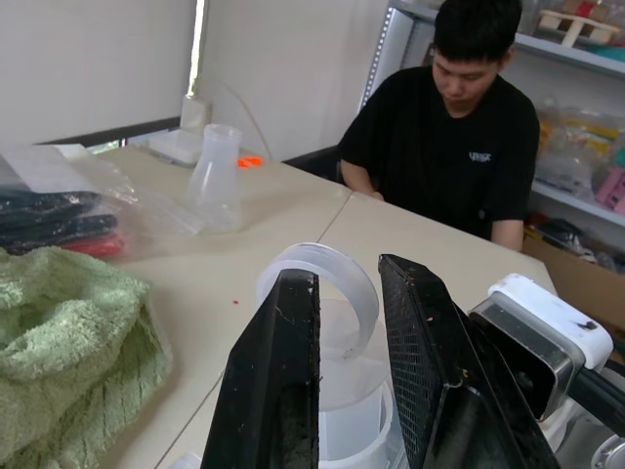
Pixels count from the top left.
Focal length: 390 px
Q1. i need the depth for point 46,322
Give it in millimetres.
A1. It's 291 millimetres away.

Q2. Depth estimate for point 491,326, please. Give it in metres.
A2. 0.118 metres.

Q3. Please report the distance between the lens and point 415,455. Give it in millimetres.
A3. Roughly 70 millimetres from the viewpoint.

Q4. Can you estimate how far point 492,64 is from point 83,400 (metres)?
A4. 0.920 metres

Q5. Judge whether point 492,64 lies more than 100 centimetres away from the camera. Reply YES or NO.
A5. NO

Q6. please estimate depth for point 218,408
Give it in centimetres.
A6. It's roughly 6.0 centimetres from the lens.

